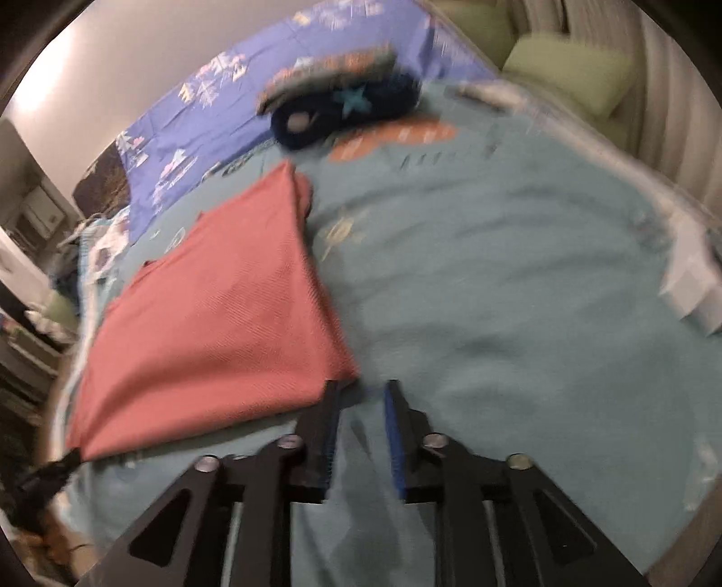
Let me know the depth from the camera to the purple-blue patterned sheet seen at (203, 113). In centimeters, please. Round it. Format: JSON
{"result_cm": 73}
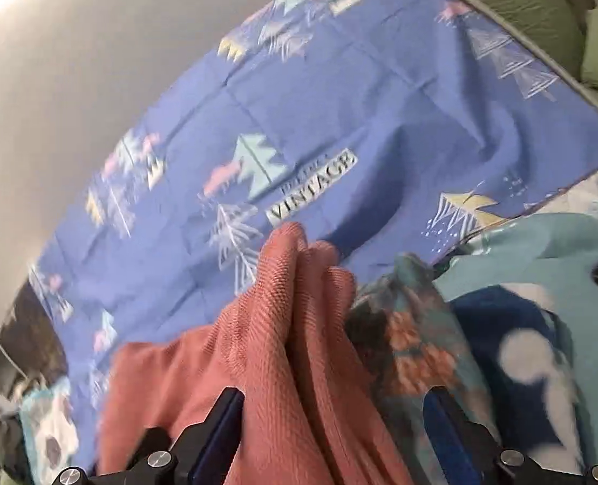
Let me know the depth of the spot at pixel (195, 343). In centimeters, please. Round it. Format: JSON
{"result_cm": 19}
